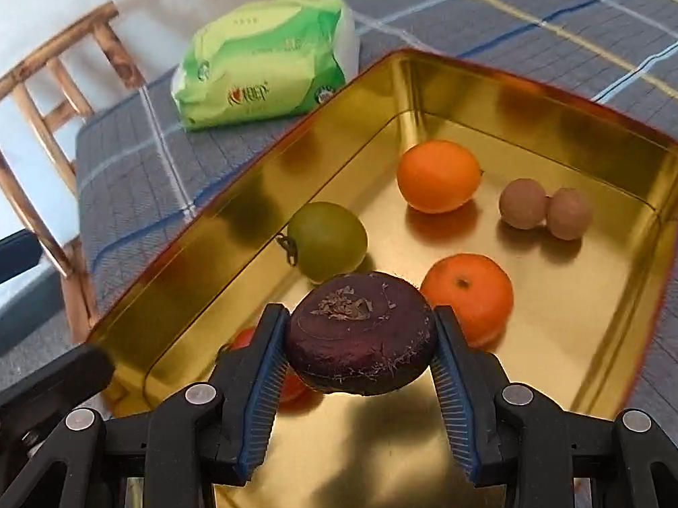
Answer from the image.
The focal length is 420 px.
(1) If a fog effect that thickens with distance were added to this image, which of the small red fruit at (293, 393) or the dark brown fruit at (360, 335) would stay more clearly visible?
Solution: The dark brown fruit
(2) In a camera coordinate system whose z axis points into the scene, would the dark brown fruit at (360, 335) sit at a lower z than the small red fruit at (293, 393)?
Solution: Yes
